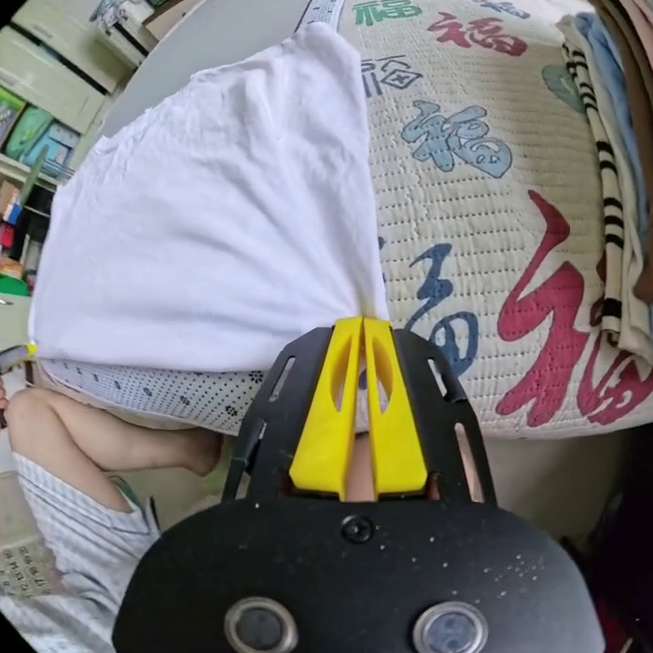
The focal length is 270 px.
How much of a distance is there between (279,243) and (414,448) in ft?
0.609

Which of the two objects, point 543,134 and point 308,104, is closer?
point 543,134

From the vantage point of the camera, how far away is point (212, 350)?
8.31 inches

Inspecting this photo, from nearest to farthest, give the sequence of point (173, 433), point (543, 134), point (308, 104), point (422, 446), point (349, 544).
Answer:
point (349, 544) < point (422, 446) < point (543, 134) < point (308, 104) < point (173, 433)

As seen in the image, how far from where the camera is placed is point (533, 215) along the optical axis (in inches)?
6.33

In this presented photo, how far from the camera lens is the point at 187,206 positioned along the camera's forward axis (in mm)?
217

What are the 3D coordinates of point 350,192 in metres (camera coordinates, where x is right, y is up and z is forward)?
(0.017, 0.111, 0.204)

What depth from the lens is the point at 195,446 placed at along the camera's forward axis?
1.876 ft

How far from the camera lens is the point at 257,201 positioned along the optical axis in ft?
0.713

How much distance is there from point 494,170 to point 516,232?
60 mm

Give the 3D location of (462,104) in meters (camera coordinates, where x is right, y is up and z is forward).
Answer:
(0.121, 0.218, 0.180)

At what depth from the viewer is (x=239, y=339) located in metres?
0.209

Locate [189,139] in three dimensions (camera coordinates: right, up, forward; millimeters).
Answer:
(-158, 204, 235)

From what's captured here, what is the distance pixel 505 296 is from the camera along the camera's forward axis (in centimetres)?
16.5

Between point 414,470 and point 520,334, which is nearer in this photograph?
point 414,470

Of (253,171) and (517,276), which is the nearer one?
(517,276)

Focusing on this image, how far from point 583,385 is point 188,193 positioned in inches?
15.47

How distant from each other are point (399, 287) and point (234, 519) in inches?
6.89

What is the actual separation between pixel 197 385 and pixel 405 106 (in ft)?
1.080

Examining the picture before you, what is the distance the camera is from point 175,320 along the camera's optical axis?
8.46 inches

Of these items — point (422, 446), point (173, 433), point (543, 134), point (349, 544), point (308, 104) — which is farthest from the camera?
point (173, 433)

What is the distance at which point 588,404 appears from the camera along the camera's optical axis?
0.495 feet

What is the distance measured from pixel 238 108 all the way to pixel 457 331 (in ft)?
1.042
